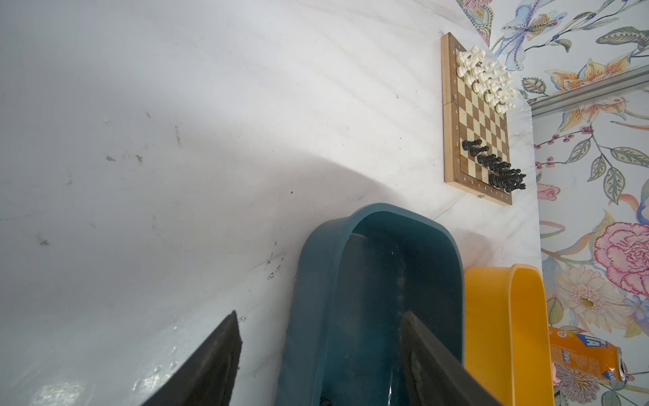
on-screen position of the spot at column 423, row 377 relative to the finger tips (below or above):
Below.
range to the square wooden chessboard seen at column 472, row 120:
0.392 meters.
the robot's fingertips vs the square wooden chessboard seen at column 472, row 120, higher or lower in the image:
Lower.
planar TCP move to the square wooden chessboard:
0.264 meters right, 0.023 meters up.
